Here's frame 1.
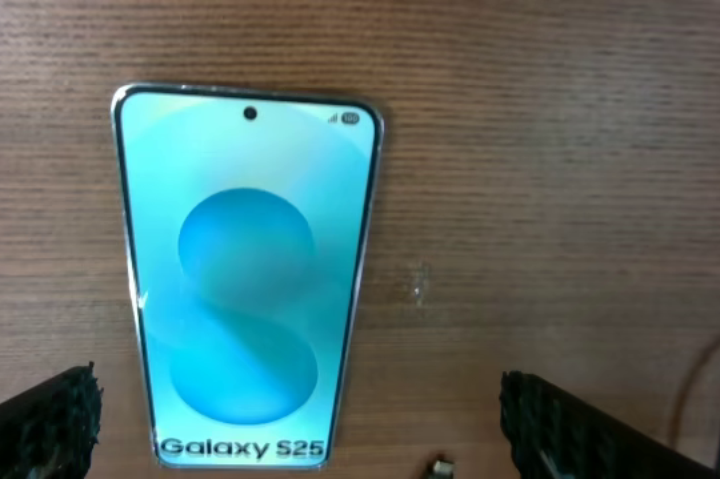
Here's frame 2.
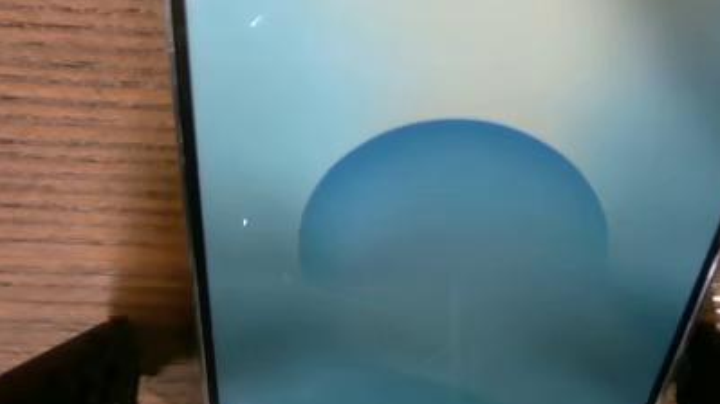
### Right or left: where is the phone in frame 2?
right

